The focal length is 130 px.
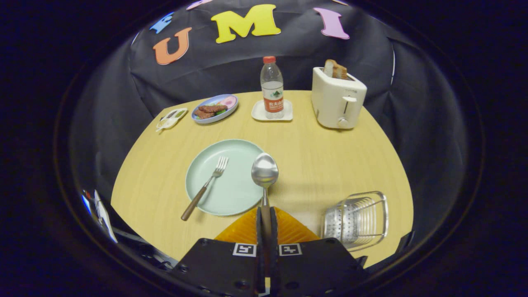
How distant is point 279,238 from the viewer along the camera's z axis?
7.8 cm

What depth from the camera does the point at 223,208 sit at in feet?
0.786

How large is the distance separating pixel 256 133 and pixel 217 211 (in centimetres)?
26.9

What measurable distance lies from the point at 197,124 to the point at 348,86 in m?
0.534

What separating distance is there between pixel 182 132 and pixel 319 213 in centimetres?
55.6

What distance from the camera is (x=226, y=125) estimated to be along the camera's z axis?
0.441 meters

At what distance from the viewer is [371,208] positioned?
19.1 cm

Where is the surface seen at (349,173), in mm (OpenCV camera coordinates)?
(196, 58, 270)

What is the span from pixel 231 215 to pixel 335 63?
522mm

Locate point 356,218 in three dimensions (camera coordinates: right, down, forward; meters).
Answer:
(0.173, 0.149, 0.180)

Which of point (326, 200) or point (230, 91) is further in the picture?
point (230, 91)

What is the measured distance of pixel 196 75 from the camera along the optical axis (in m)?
0.580

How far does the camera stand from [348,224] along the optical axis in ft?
0.568

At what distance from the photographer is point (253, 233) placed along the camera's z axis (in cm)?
8.5

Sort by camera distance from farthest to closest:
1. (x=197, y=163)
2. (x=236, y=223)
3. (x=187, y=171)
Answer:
(x=197, y=163) → (x=187, y=171) → (x=236, y=223)

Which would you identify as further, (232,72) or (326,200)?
(232,72)

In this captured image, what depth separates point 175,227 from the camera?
20.3cm
